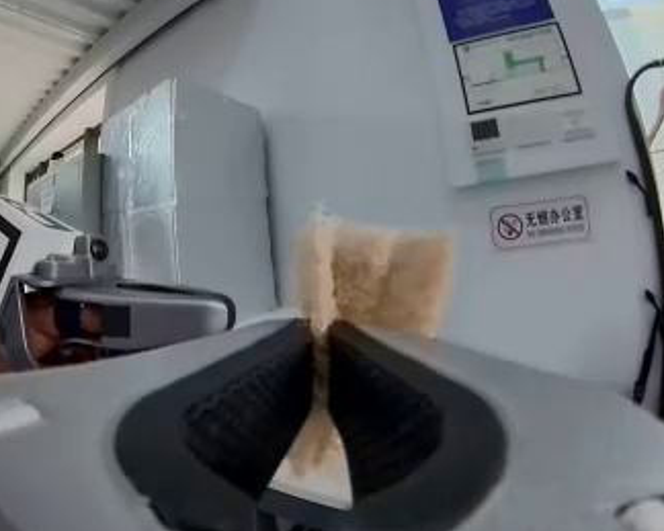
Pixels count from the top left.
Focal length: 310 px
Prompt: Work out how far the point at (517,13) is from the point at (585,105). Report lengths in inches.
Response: 12.5 inches

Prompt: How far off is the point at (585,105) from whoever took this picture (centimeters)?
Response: 56.6 centimeters

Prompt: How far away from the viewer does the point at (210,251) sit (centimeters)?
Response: 81.7 centimeters

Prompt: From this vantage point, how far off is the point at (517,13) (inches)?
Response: 22.6 inches

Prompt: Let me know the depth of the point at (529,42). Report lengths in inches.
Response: 23.0 inches

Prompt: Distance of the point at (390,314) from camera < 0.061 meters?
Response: No

